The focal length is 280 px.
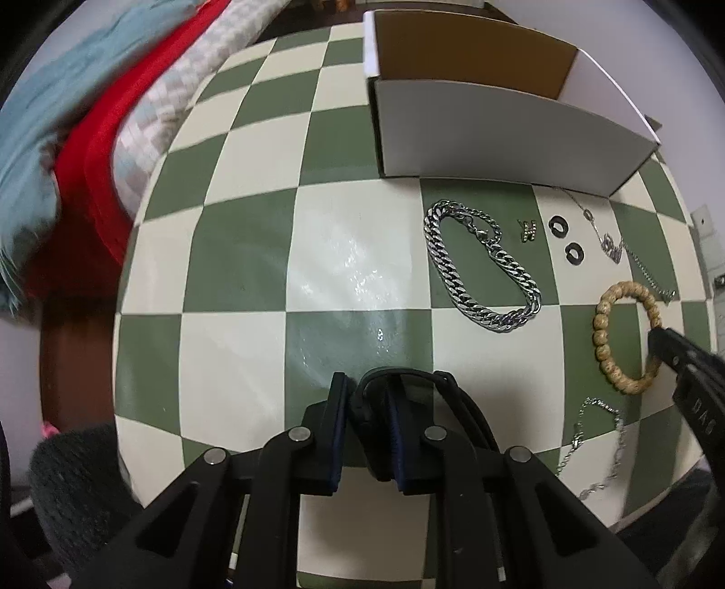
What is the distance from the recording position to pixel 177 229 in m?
0.16

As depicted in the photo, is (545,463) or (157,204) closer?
(545,463)

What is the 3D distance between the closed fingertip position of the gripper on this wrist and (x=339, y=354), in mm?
17

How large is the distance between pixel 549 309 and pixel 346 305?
10.7cm

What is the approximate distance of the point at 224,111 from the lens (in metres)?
0.19

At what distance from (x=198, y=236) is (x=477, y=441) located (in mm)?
200

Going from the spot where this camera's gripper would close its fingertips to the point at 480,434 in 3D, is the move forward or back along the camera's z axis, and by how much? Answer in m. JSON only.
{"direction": "back", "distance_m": 0.021}

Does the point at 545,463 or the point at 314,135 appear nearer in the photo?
the point at 545,463

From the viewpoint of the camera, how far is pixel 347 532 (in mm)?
109

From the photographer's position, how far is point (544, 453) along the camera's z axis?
0.11 metres

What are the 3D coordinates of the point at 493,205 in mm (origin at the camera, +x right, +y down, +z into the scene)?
(73, -58, 139)

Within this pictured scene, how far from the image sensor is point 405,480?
0.208 ft

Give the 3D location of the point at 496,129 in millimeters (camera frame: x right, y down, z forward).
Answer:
(68, -92, 110)

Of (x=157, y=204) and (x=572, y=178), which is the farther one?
(x=157, y=204)

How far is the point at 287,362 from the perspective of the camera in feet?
0.43

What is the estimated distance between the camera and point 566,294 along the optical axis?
0.12 metres

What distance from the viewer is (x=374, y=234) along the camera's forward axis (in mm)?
142

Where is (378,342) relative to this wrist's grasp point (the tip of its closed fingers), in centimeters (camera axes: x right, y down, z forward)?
(0.7, -1.8, -0.1)

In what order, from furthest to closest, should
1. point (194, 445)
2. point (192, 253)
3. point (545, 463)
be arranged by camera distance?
point (192, 253) > point (194, 445) > point (545, 463)

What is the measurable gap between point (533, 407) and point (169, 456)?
21.4 cm

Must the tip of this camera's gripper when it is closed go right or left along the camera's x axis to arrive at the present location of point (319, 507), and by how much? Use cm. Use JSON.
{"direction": "left", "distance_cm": 2.3}

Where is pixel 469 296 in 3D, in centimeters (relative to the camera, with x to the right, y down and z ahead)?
(5.1, -0.5, 12.9)

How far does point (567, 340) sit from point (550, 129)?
0.11 metres

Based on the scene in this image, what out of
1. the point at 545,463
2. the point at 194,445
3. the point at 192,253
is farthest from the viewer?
the point at 192,253

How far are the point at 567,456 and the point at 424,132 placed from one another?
18.9 cm

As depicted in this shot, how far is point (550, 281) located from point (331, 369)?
0.407 feet

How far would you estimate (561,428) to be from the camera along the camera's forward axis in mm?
109
